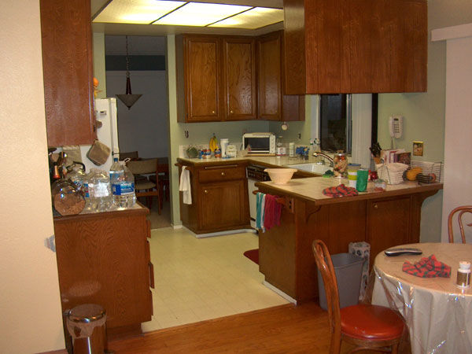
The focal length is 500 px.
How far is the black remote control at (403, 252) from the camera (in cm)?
280.3
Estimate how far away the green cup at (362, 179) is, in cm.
386.1
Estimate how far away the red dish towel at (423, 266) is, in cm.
250.6
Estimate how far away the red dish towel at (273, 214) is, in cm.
395.6
